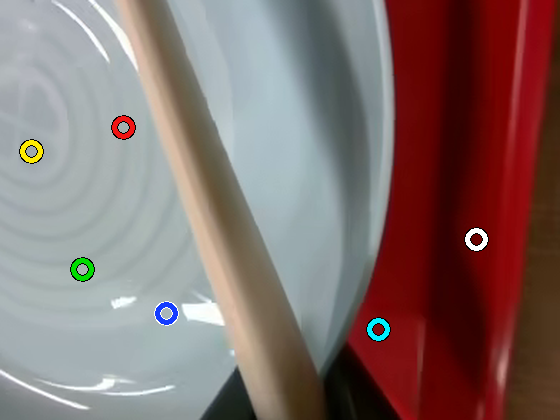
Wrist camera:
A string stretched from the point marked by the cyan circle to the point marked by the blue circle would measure 54 millimeters.
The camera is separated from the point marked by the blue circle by 121 millimeters.
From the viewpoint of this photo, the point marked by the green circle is 126 millimeters away.
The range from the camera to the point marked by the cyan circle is 109 millimeters.
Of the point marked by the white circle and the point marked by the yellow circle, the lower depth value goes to the point marked by the white circle.
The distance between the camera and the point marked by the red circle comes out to 109 millimeters.
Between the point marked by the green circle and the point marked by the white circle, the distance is 99 millimeters.
